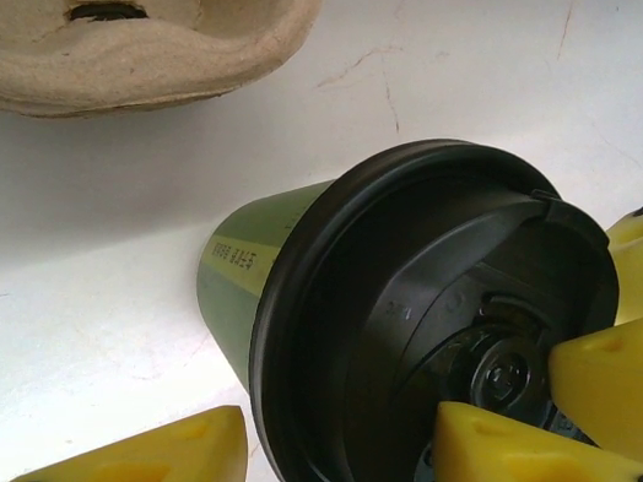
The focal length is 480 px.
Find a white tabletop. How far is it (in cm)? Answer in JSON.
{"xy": [525, 55], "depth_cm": 26.2}
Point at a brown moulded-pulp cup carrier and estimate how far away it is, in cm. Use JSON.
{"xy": [120, 31], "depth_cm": 10.9}
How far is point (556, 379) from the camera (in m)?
0.103
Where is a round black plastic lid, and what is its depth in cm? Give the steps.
Position in the image: (427, 337)
Edges: (269, 458), (571, 206)
Size in the image = √((571 - 269)² + (458 - 206)²) = 393 px
True size ≈ 7.7 cm
Distance from the camera = focal length × true size / size in the image = 480 × 7.7 / 393 = 9.4 cm
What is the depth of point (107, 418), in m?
0.177
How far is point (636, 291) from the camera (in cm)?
12.7
